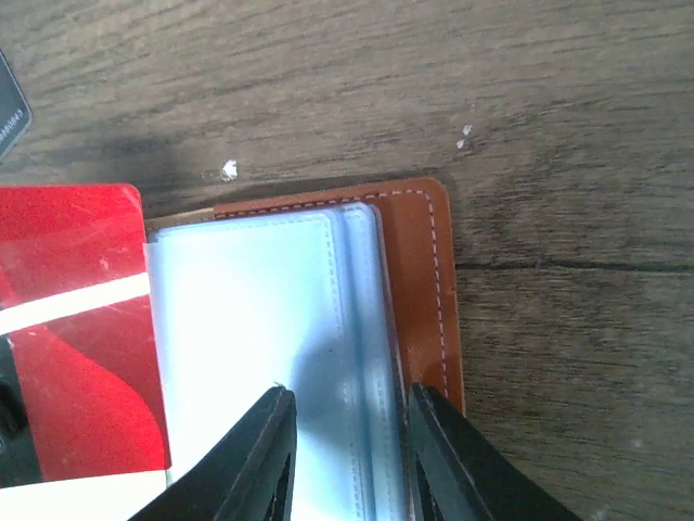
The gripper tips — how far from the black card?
15.3 cm
